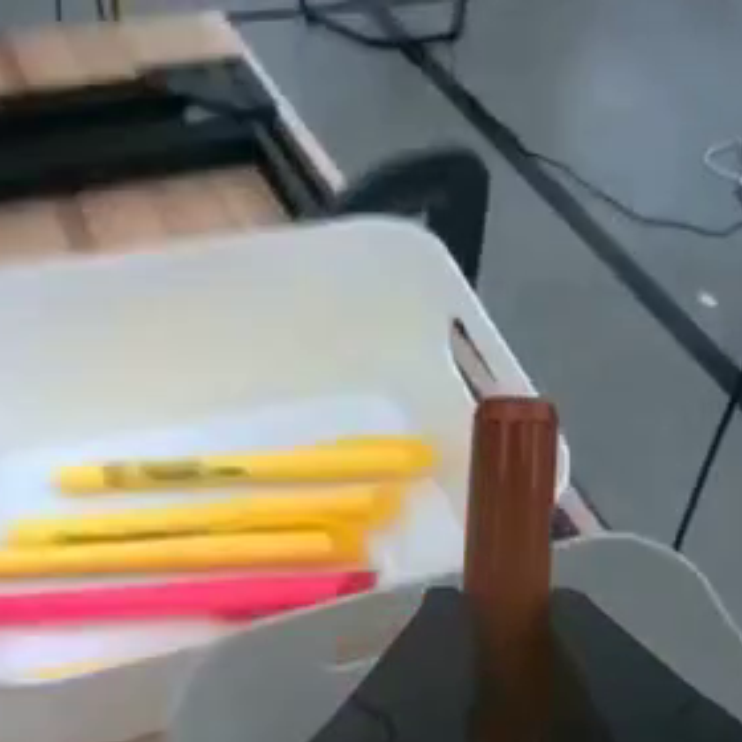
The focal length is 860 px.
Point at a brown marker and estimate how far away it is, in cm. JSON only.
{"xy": [512, 467], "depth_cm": 9.8}
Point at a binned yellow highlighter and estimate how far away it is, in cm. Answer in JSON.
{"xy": [295, 547], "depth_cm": 29.5}
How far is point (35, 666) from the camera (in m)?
0.27
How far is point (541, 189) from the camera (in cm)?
202.6
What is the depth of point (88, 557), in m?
0.29
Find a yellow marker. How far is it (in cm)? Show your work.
Location: (359, 459)
Edge pixels: (56, 474), (432, 455)
Span in pixels = sqrt((432 - 56)**2 + (474 - 455)**2) = 376 px
Actual span ~ 13.8 cm
Depth = focal length * actual span / span in pixels = 860 * 13.8 / 376 = 31.6 cm
